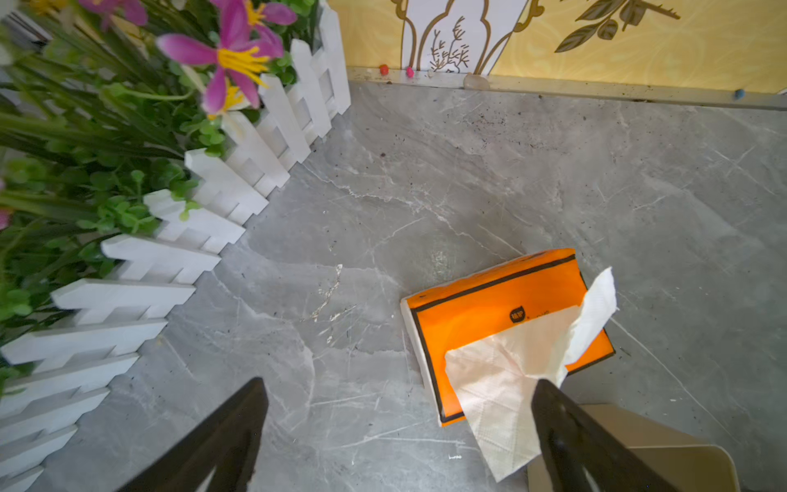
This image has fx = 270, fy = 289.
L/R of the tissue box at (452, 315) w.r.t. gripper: Right
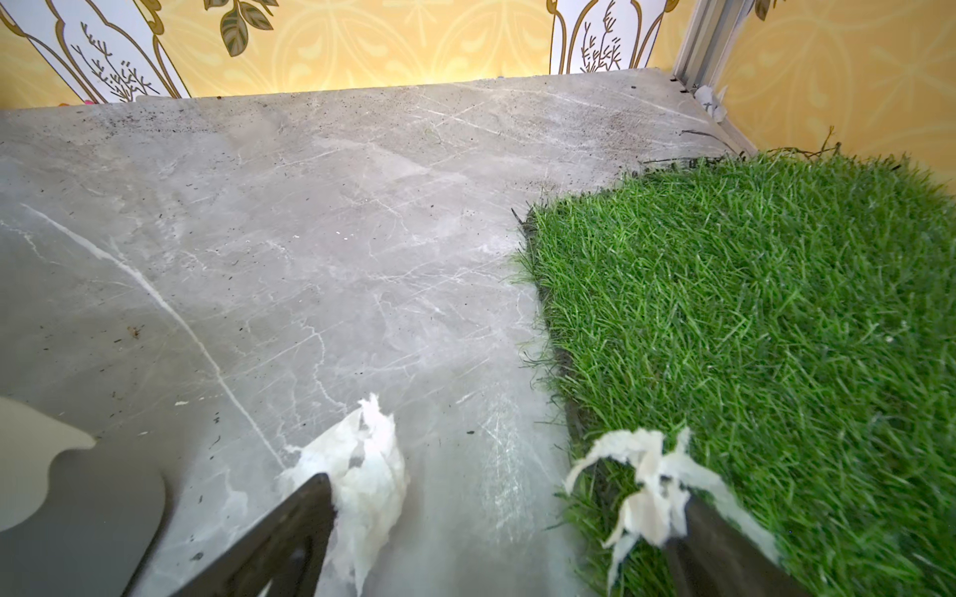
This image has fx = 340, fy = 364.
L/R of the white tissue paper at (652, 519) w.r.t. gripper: Right
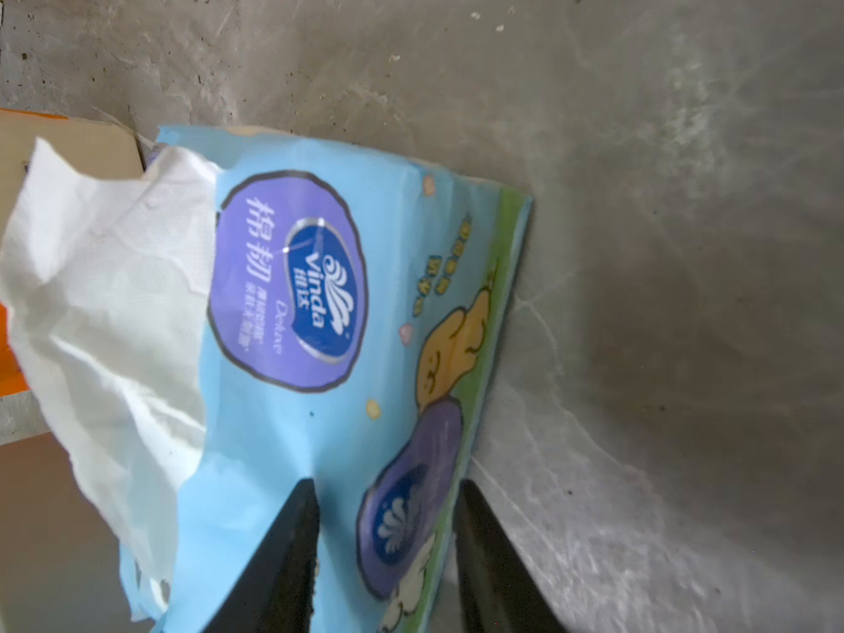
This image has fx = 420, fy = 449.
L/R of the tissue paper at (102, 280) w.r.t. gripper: Left
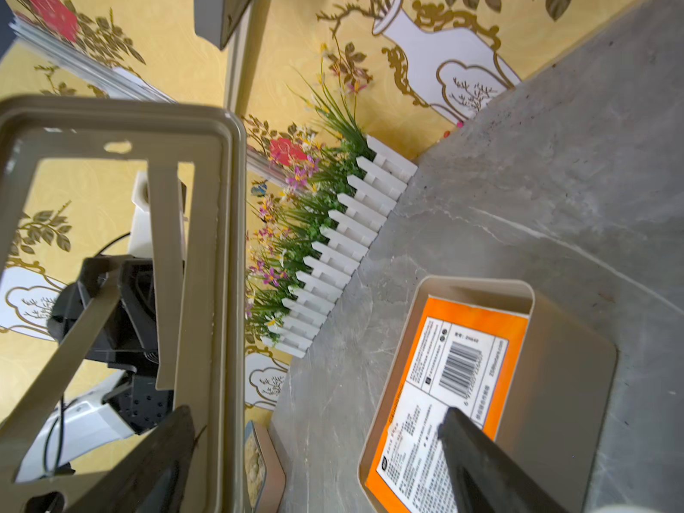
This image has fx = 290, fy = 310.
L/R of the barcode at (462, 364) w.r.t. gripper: Right
